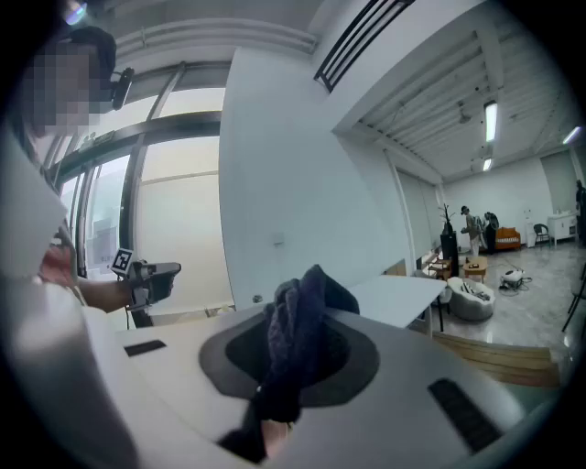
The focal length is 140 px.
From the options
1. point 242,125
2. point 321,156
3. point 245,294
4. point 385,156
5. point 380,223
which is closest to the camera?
point 245,294

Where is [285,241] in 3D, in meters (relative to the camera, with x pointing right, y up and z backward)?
(-0.069, -0.049, -1.015)

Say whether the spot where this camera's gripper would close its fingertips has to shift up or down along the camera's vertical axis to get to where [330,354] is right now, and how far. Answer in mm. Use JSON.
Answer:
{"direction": "down", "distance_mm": 26}

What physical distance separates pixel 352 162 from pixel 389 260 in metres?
1.263

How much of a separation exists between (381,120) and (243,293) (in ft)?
8.653

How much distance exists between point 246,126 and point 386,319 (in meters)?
1.684

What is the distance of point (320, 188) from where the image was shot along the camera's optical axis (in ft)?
3.964

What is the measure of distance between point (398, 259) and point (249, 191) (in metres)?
1.942

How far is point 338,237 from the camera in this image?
1208 millimetres

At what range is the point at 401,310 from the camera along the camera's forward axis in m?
0.545

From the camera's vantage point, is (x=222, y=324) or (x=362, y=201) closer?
(x=222, y=324)

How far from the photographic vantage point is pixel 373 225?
142.6 cm

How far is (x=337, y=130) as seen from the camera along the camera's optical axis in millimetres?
1388

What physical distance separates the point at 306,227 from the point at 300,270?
13.42 inches

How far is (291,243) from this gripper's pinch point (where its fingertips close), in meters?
0.927

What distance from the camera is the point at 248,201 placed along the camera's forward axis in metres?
0.945

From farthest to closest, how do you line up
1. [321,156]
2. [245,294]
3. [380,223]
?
[380,223] > [321,156] > [245,294]

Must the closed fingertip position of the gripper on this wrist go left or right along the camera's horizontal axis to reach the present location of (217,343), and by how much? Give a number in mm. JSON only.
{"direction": "left", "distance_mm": 28}

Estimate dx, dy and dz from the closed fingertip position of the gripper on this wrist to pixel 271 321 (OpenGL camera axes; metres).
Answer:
(-0.009, -0.007, 0.021)

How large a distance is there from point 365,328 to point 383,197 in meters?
1.986

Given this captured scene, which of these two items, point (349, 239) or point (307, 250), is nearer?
point (307, 250)

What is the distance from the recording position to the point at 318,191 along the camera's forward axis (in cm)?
119.1

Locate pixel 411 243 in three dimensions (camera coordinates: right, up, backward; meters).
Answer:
(1.795, -0.130, -1.748)

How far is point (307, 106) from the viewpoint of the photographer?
1328 mm

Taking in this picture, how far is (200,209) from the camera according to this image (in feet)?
3.602

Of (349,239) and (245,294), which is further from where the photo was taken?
(349,239)

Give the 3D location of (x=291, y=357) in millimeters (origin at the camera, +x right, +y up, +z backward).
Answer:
(-2, -80, -72)
